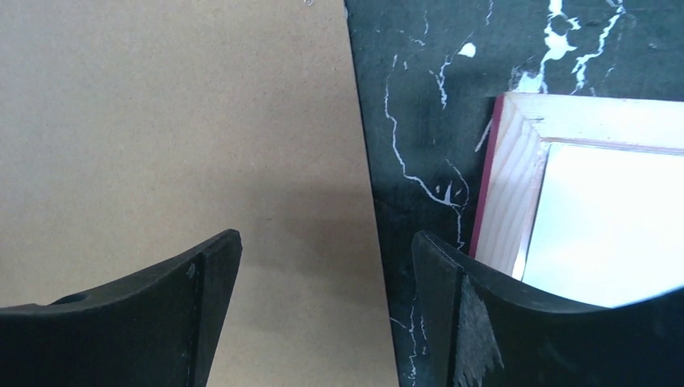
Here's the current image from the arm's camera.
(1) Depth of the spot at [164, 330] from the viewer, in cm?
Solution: 8.6 cm
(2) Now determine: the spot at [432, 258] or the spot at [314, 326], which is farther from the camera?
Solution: the spot at [314, 326]
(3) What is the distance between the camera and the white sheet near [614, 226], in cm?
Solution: 12.9 cm
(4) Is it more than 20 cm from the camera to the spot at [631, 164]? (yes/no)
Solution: no
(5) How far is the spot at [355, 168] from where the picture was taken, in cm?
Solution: 15.4 cm
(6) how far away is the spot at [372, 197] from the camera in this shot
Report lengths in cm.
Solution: 15.5 cm
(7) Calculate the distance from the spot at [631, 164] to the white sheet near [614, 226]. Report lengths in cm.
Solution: 2.4 cm
